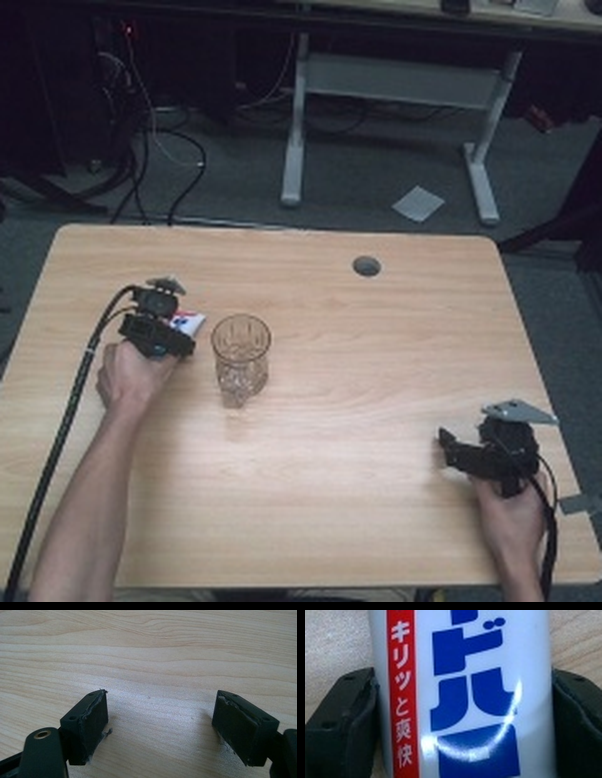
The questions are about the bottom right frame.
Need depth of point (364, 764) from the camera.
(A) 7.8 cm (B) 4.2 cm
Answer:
(A) 7.8 cm
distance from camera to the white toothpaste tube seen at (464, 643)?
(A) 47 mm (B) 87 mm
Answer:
(B) 87 mm
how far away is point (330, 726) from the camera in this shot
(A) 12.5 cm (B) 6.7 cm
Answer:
(B) 6.7 cm
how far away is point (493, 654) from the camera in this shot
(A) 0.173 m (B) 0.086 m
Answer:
(B) 0.086 m
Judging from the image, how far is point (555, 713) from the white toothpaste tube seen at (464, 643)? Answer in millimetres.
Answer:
27 mm
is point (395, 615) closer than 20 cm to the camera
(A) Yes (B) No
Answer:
(A) Yes
